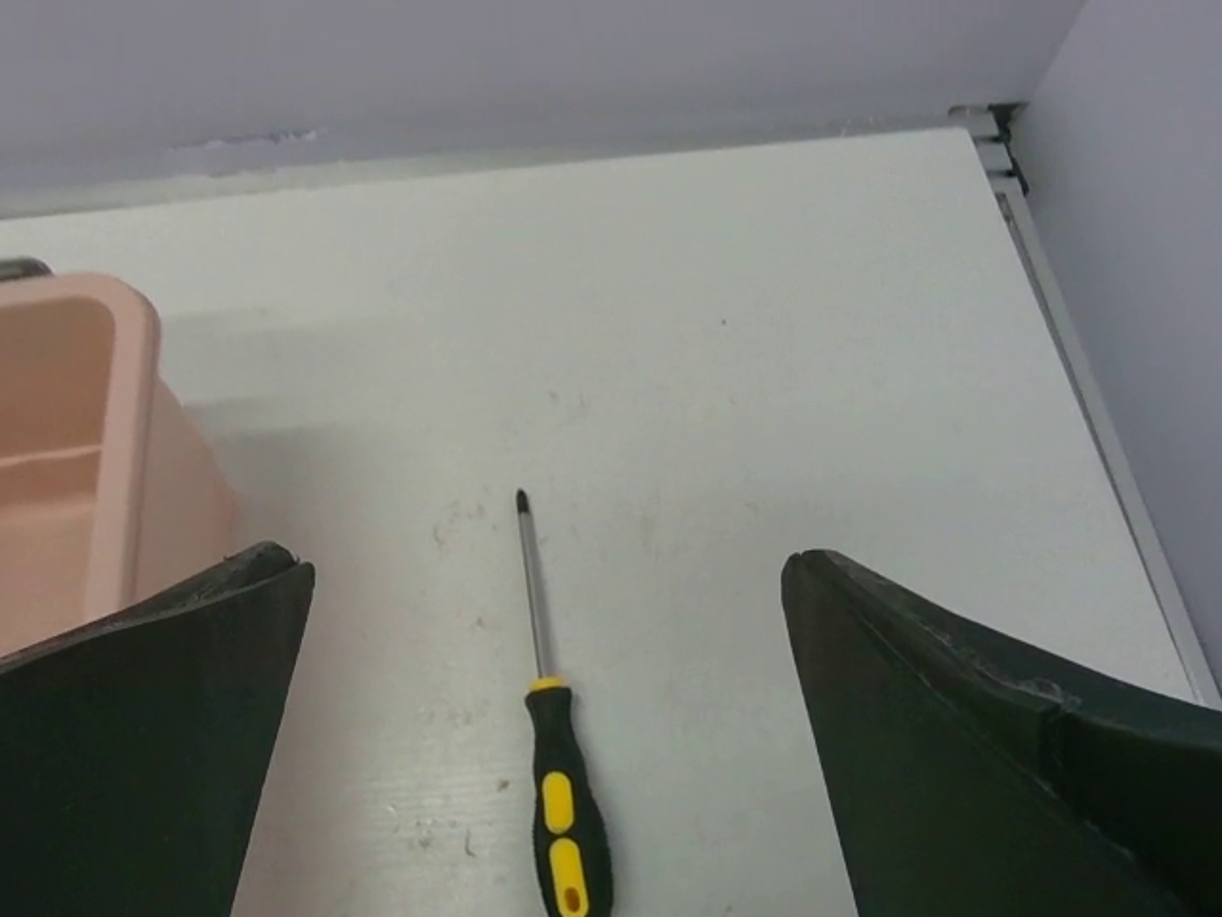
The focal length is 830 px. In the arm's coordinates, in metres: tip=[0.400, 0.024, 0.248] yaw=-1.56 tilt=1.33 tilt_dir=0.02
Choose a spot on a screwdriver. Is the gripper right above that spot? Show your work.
Screwdriver: at (568, 830)
Going straight down, the gripper lands at: (583, 741)
Error right in the image ≈ -0.005 m
Error up in the image ≈ -0.037 m
Image right, in the arm's axes = (cos(yaw), sin(yaw)) = (cos(-1.56), sin(-1.56)) = (0.011, -1.000)
Image up, in the arm's axes = (-sin(yaw), cos(yaw)) = (1.000, 0.011)
Move = error right · image right + error up · image up = -0.005 · (0.011, -1.000) + (-0.037) · (1.000, 0.011) = (-0.037, 0.005) m
New position = tip + move = (0.400, 0.024) + (-0.037, 0.005) = (0.363, 0.029) m
Distance to move = √((-0.037)² + 0.005²) = 0.037 m
Lined up (within 0.02 m)? 0.037 ≥ 0.02, so no
